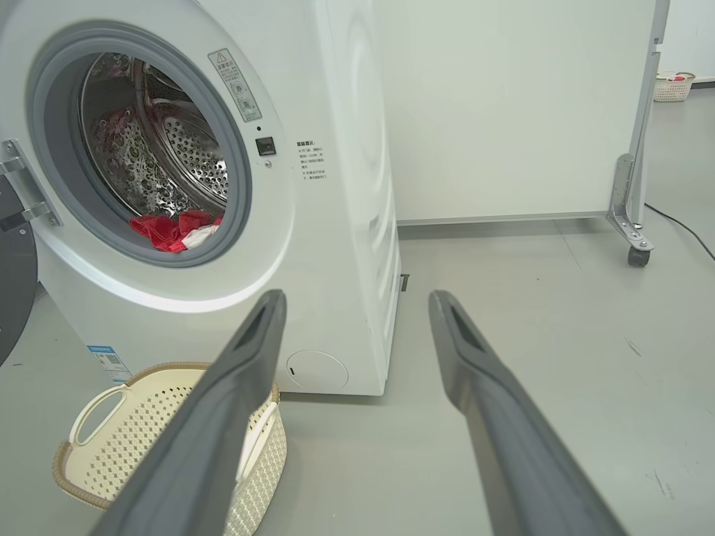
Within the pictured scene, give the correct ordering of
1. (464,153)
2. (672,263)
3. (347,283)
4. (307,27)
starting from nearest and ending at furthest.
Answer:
(307,27), (347,283), (672,263), (464,153)

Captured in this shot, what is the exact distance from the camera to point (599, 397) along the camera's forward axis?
0.521 metres

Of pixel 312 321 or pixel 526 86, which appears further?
pixel 526 86

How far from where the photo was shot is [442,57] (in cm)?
87.7

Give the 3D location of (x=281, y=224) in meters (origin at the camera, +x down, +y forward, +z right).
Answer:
(-0.054, 0.459, -0.095)

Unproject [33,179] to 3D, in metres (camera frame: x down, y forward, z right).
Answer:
(-0.122, 0.485, -0.444)

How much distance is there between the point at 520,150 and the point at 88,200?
916mm

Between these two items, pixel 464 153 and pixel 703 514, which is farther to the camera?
pixel 464 153

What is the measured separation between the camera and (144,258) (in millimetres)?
537

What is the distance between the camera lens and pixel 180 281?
547 mm

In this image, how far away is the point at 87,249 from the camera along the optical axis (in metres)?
0.546

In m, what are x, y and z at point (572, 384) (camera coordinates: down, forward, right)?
(0.177, 0.551, 0.325)

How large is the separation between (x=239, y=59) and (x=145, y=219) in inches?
12.03

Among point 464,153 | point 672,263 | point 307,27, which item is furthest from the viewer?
point 464,153

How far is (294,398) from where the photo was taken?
68.0 cm

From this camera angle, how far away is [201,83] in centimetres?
40.9

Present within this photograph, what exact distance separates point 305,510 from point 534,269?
0.672m

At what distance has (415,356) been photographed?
27.67 inches

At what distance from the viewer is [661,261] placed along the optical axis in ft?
2.397

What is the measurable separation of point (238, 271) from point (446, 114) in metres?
0.691

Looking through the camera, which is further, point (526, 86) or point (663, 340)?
point (526, 86)

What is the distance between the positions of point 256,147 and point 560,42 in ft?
2.413

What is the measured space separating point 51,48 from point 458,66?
77.8 cm
